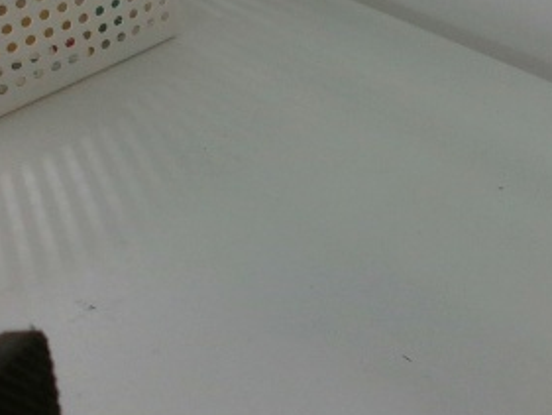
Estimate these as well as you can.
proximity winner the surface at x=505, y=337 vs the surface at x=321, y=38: The surface at x=505, y=337
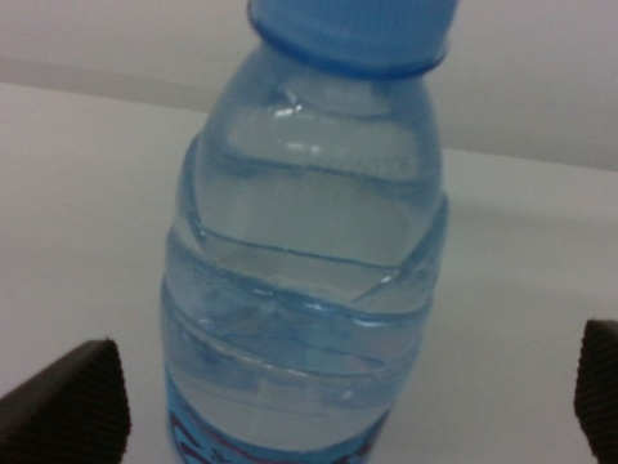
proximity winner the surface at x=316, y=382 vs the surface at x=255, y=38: The surface at x=316, y=382
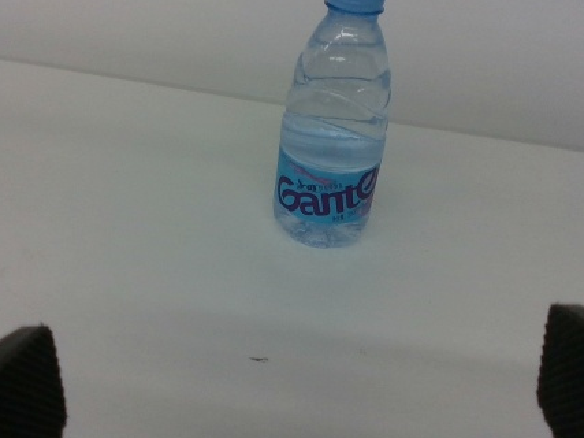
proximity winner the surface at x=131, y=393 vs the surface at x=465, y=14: The surface at x=131, y=393
